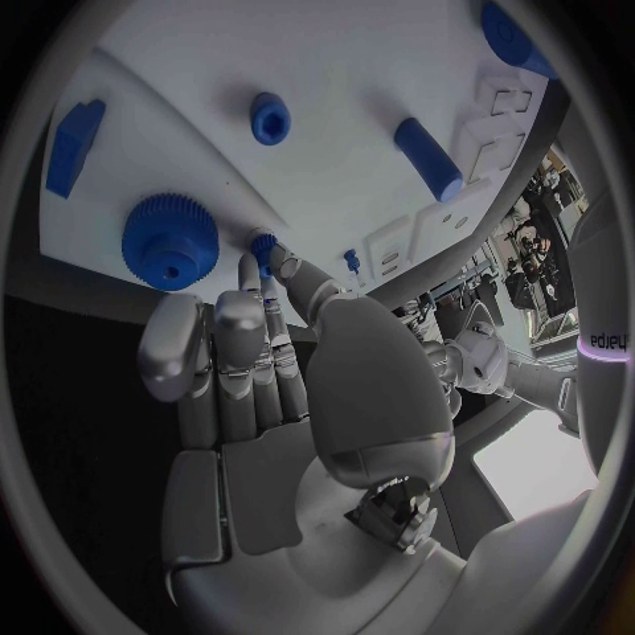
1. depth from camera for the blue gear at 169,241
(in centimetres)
~7.1 cm
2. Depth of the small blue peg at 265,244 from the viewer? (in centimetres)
~11.4 cm
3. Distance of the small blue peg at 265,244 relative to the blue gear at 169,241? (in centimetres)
~6.0 cm
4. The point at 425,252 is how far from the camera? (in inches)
~9.7 in
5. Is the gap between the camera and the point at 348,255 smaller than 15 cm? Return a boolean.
False
